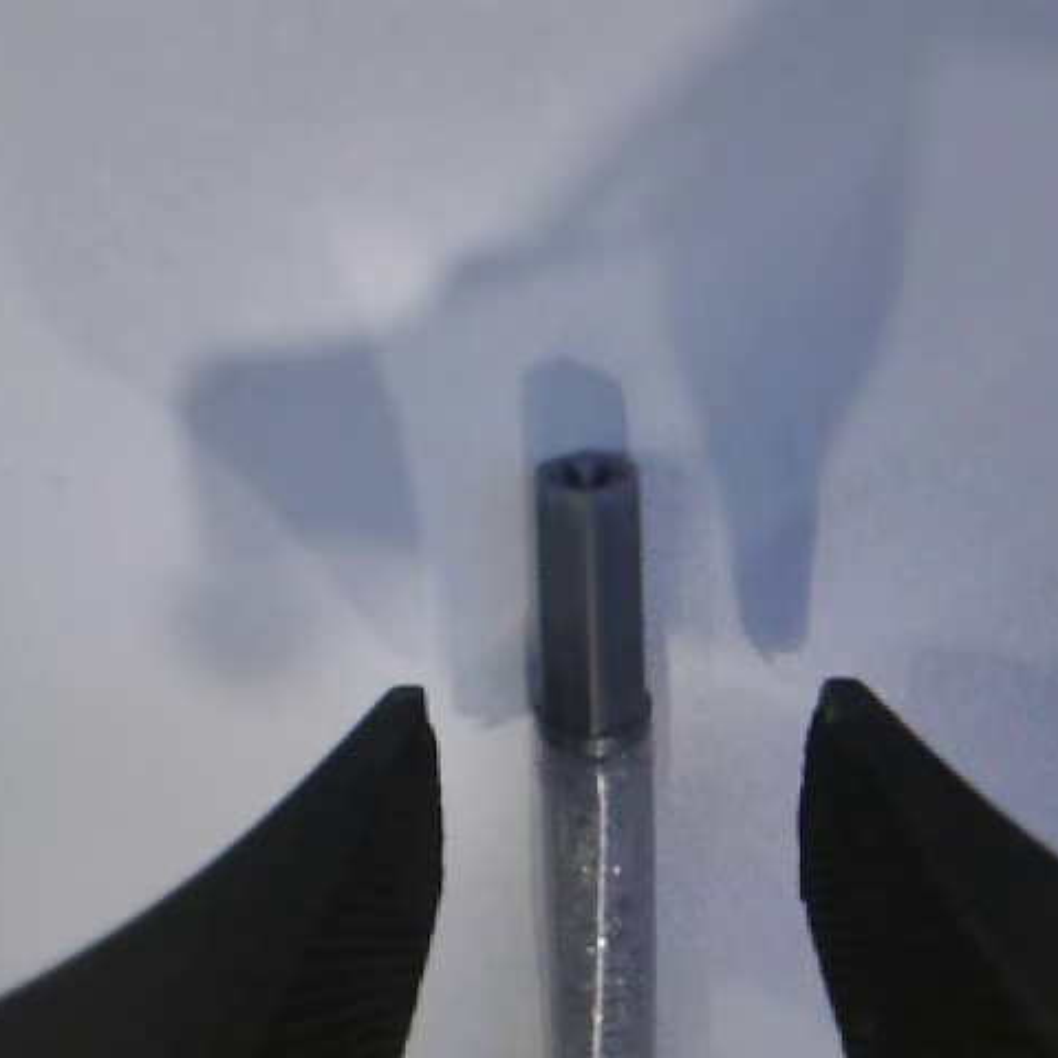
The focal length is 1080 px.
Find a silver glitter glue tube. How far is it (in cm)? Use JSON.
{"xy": [589, 704], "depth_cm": 12.2}
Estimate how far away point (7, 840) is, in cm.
14.6
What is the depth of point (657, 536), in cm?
12.7
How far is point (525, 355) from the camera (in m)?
0.12
